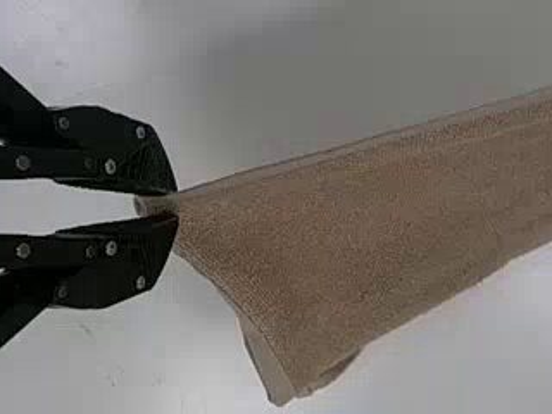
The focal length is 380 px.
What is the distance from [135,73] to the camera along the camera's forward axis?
251 millimetres

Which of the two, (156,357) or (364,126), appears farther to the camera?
(156,357)

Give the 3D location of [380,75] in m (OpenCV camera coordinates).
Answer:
(0.071, -0.089, 0.248)

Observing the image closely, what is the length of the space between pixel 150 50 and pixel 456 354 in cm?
32.3

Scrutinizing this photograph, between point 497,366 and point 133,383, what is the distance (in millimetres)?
299

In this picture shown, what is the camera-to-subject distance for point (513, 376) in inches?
11.85

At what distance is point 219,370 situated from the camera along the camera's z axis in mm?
304

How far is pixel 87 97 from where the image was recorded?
0.840ft

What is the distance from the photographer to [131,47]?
24.8 centimetres

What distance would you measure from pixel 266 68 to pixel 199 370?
0.236m

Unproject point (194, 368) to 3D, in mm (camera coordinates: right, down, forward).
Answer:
(-65, 129, 304)

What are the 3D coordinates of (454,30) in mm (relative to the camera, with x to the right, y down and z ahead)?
(119, -118, 240)

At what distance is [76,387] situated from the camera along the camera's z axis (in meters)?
0.309

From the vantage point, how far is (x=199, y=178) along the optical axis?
0.876 feet

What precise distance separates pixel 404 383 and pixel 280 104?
0.246m

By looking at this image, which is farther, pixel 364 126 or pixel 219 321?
pixel 219 321

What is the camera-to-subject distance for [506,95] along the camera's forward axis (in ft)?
0.818

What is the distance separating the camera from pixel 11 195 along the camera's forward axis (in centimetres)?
27.3

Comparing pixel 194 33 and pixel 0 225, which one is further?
pixel 0 225

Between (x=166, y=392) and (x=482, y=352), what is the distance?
0.261 meters

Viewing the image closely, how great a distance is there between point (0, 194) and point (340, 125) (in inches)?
9.53
